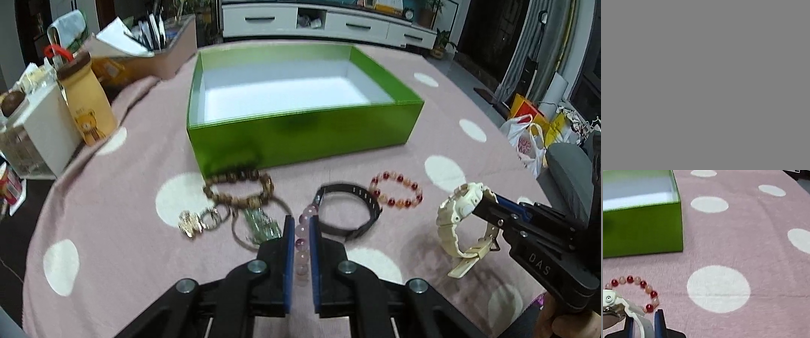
Operator: Depth estimate for pixel (699, 176), please.
Robot: Its depth is about 501 mm.
Operator: How far apart are pixel (764, 264) and pixel (699, 176) in real space, point to point?
Robot: Somewhere around 336 mm.
Operator: From the camera's point of view, how much farther is pixel (733, 204) than pixel (659, 234)?
Robot: It's 139 mm deeper.
